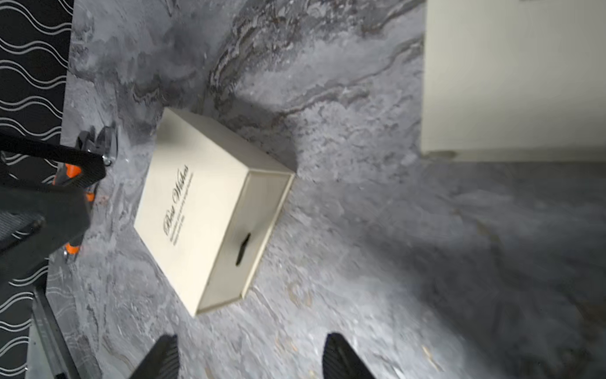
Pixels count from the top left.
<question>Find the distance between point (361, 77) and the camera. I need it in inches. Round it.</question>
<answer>approx. 5 inches</answer>
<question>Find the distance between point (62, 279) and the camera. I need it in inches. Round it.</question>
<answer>approx. 15 inches</answer>
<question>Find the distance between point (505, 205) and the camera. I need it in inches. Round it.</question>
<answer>approx. 4 inches</answer>
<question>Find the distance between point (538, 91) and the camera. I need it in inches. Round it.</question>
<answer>approx. 3 inches</answer>
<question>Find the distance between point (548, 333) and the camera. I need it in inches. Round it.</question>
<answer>approx. 4 inches</answer>
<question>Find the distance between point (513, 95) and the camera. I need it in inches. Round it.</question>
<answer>approx. 3 inches</answer>
